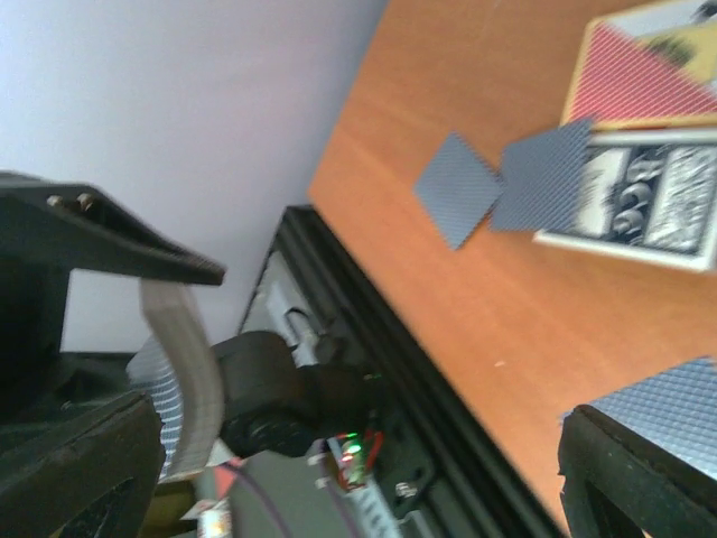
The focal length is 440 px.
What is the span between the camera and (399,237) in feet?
1.308

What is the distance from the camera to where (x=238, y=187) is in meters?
0.571

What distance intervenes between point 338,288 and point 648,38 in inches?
13.16

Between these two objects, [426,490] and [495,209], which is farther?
[426,490]

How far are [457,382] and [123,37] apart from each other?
45.0 centimetres

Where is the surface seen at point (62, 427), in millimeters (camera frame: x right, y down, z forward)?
(-48, 26, 71)

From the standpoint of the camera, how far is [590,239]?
0.235m

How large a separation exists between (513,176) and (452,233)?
0.066 meters

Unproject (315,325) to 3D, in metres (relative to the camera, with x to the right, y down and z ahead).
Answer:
(-0.050, 0.066, 0.503)

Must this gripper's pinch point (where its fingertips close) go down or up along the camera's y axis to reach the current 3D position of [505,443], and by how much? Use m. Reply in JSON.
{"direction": "down", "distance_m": 0.080}

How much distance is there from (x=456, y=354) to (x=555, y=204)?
0.428 ft

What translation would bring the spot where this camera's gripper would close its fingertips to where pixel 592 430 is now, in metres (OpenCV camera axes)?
(0.042, -0.004, -0.015)

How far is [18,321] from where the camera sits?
15.8 centimetres

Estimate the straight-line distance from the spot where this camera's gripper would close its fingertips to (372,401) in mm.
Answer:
297

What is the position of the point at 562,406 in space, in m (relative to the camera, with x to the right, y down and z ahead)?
(0.120, 0.081, 0.256)

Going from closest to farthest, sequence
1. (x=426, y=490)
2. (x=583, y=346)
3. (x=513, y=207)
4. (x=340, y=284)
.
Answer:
1. (x=583, y=346)
2. (x=513, y=207)
3. (x=426, y=490)
4. (x=340, y=284)

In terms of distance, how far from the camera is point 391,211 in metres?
0.413

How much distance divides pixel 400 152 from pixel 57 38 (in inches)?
13.41

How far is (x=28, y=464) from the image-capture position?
0.197ft

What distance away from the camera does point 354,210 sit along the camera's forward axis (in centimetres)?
46.3

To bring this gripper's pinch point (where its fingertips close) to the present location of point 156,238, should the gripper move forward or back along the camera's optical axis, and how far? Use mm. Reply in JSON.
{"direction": "forward", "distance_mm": 85}

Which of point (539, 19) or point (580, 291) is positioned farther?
point (539, 19)

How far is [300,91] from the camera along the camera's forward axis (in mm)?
530

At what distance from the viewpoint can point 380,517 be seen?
1.233 ft

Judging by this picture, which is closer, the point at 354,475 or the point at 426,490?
the point at 426,490

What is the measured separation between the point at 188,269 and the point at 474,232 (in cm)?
22.4

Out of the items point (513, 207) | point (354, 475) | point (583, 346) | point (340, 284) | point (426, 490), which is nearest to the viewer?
point (583, 346)
